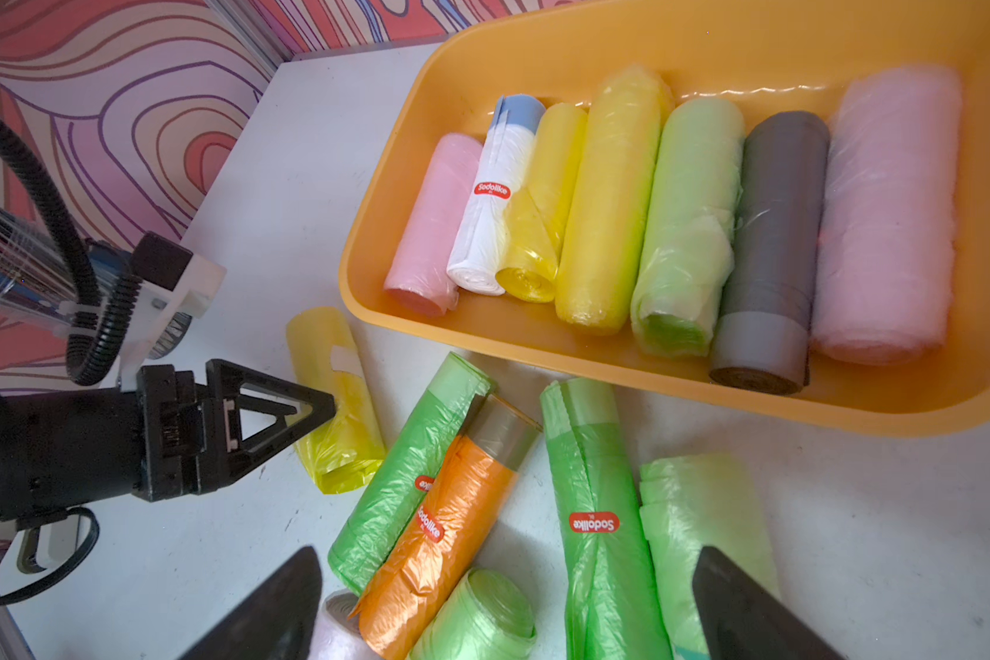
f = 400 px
Q1. Side offset from my fingertips to the orange roll at <409, 588>?
A1. 5.6 cm left

Q2. Relative to the TCP, is the shallow orange-yellow storage box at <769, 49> off to the right? Reply YES or NO.
A2. YES

Q3. what in-plane offset gets the end effector aligned with the pale green roll at <687, 250> in the wrist cam view
A3. 9.5 cm right; 3.6 cm up

Q4. What is the forward (approach-axis) distance from the jaw tips to the shallow orange-yellow storage box?
A4. about 25.3 cm

Q5. Determine if the end effector, advanced 7.2 cm along its pointing direction, would still be short of the pale green roll at <687, 250>. Reply YES or NO.
A5. YES

Q6. Suppose you drive the end effector forward by 10 cm. Would you still come up short of the orange roll at <409, 588>? Reply YES or NO.
A6. NO

